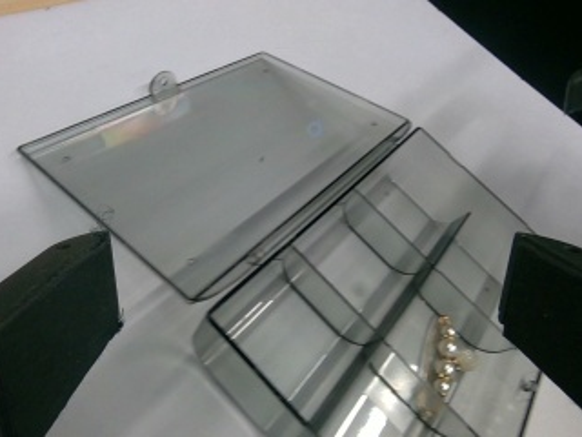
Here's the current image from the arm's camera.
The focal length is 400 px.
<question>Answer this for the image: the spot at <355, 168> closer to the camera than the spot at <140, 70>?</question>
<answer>Yes.</answer>
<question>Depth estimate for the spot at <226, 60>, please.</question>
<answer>28.2 cm.</answer>
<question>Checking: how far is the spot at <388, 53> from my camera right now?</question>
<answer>37.2 cm.</answer>
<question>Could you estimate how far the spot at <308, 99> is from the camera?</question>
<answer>29.3 cm.</answer>
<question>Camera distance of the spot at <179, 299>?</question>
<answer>18.3 cm.</answer>
